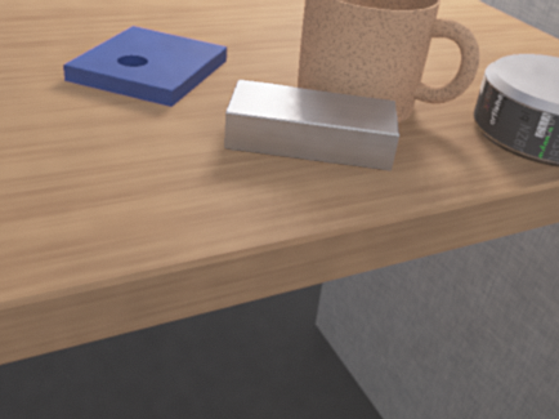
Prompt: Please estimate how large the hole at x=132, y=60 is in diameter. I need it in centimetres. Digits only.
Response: 1.8

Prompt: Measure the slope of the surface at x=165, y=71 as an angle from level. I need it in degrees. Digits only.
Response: 0

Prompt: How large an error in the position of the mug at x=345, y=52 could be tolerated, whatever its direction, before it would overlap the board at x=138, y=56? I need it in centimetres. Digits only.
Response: 5.4

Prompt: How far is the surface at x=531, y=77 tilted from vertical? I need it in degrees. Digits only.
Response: 90

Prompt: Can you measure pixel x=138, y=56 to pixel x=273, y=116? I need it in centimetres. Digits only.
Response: 12.3

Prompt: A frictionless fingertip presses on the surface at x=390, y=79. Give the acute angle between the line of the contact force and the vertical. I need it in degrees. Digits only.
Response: 89

